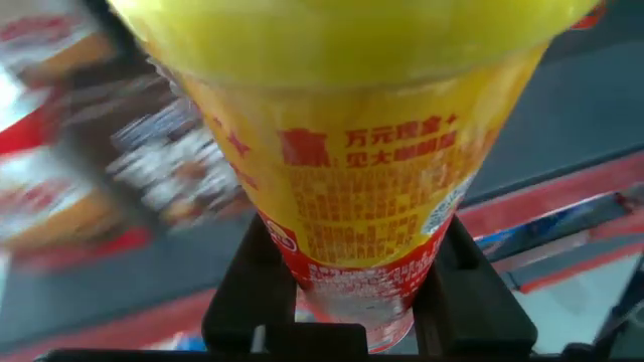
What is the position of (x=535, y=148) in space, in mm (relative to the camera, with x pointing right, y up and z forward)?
(228, 40, 346)

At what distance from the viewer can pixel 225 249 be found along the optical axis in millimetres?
303

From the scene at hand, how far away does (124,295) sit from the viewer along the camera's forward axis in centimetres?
28.2

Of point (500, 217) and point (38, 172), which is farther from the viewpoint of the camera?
point (500, 217)

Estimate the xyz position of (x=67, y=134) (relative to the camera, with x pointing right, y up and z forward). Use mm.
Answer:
(-159, 32, 204)

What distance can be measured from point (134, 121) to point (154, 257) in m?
0.141

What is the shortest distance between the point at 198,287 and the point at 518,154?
344mm

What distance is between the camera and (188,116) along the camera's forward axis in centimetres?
21.9

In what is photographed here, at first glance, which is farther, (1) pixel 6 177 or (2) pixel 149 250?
(2) pixel 149 250

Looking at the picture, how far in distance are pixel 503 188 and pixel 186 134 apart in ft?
0.955

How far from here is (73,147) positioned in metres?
0.211

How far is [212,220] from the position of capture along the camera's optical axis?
0.314m

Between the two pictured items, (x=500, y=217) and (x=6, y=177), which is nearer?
(x=6, y=177)

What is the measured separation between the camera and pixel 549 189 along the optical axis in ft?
1.060

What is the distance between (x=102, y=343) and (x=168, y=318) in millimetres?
58

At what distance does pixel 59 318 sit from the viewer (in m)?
0.275

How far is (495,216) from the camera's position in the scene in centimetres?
31.5

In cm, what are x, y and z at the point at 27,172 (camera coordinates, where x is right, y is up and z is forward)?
(-19.3, 0.9, 21.4)

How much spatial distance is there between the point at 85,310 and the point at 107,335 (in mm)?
29

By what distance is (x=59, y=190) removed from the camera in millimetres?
233

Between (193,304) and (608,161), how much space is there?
1.447ft
